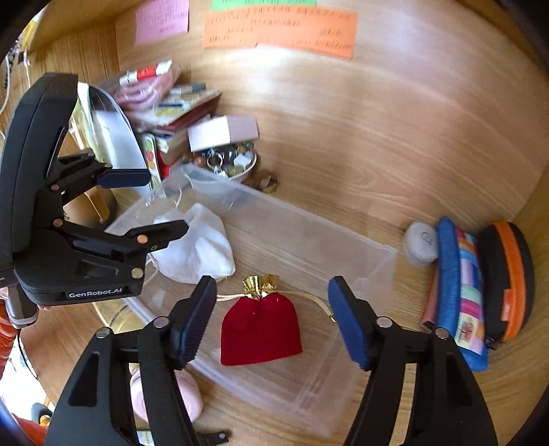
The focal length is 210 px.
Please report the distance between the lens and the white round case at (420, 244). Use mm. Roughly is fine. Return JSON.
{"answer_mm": 239}
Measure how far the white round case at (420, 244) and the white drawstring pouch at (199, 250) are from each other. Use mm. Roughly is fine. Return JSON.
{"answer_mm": 280}
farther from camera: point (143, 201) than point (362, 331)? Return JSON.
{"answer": true}
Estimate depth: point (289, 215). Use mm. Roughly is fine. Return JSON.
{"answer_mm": 204}
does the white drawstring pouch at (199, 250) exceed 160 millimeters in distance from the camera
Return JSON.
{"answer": true}
